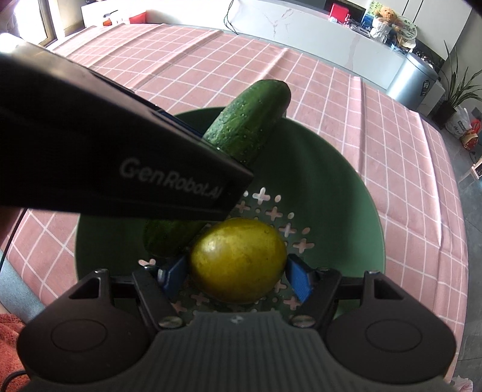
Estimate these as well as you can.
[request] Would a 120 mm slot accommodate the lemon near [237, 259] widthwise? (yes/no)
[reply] Yes.
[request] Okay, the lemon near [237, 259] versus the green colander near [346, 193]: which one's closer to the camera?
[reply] lemon
